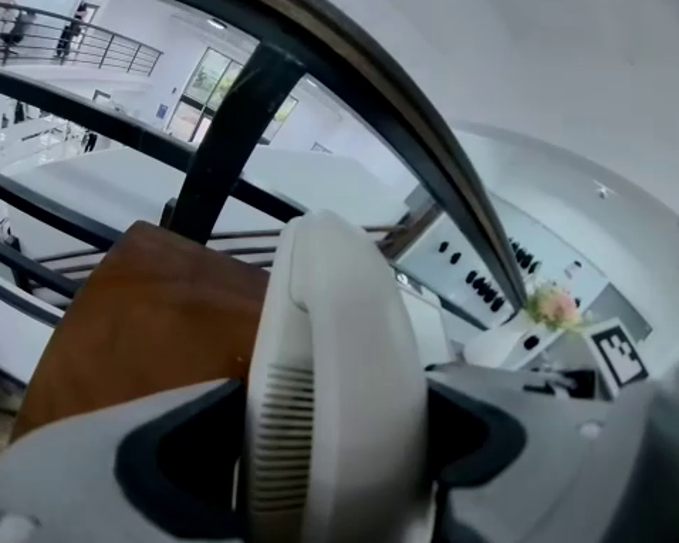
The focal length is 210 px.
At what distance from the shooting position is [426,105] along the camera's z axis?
0.28m

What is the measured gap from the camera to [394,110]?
0.27 m

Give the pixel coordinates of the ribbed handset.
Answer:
(334, 425)

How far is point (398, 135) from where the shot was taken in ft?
1.01

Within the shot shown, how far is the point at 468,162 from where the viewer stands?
0.36 m

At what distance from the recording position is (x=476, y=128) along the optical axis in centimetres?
253.1

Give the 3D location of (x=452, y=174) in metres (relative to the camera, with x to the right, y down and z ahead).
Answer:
(0.215, -0.182, 0.366)

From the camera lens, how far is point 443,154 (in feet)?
1.10

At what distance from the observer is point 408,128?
29.6 centimetres

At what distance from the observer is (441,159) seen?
0.34 metres

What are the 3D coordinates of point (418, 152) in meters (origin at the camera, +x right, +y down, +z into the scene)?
(0.137, -0.201, 0.333)
